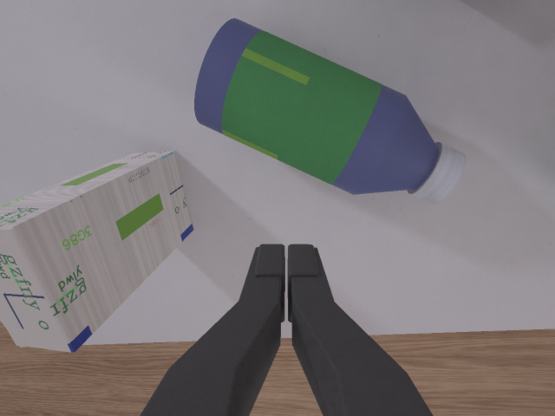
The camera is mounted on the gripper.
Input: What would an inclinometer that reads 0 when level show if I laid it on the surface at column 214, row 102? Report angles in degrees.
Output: Approx. 17°
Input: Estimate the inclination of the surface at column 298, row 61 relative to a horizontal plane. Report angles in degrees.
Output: Approx. 54°
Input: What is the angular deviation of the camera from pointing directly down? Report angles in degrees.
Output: Approx. 27°
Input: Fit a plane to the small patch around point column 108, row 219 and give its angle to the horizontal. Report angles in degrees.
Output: Approx. 90°
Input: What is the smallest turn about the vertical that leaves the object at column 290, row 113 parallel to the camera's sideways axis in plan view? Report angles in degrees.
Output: Approx. 22°
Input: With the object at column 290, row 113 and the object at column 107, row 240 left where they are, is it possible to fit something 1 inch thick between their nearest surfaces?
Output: Yes
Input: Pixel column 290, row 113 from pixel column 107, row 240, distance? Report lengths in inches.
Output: Approx. 4 inches
